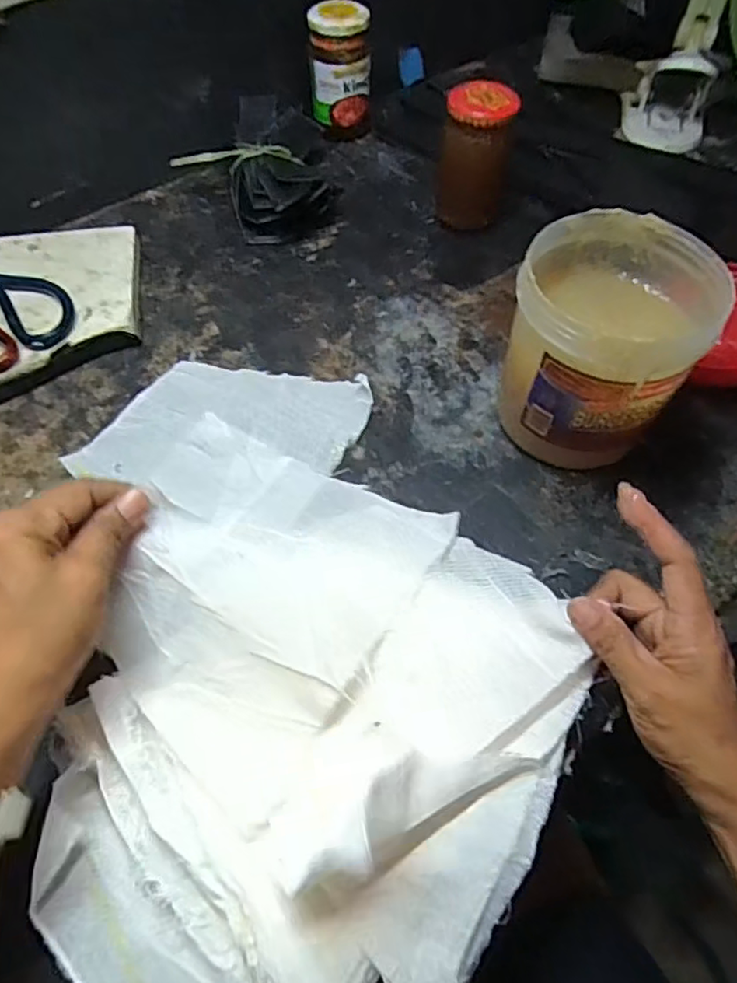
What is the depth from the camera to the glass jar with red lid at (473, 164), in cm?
53.7
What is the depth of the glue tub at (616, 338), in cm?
40.7
